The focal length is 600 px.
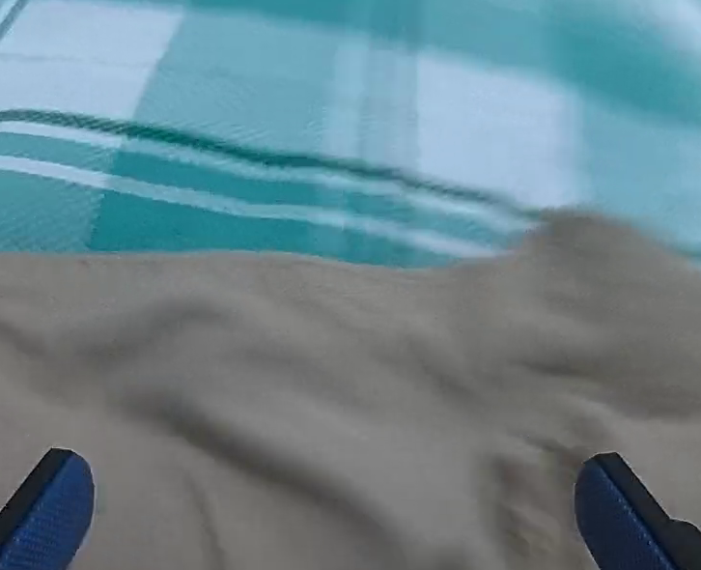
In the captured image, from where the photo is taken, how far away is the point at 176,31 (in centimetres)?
22.7

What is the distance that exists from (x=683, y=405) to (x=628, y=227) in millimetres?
69

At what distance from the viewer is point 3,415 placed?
12.2 centimetres

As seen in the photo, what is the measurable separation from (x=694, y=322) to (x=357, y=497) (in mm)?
155

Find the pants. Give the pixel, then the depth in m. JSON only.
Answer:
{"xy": [242, 421], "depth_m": 0.144}

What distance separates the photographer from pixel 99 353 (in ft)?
0.460

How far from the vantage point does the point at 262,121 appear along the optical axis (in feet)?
0.702

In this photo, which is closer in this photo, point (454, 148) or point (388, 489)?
point (388, 489)

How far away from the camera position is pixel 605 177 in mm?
248

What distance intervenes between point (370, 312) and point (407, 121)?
97 mm

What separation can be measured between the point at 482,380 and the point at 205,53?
0.165m

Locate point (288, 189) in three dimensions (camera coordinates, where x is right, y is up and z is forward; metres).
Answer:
(-0.021, 0.033, 0.202)

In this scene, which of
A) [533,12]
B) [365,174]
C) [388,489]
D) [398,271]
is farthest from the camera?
[533,12]

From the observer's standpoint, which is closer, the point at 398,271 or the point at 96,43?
the point at 398,271

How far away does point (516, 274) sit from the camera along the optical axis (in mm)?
187

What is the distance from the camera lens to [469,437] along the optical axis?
16.4cm

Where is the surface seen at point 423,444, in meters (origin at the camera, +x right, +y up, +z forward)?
(0.020, -0.044, 0.159)

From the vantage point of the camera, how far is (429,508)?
150 mm
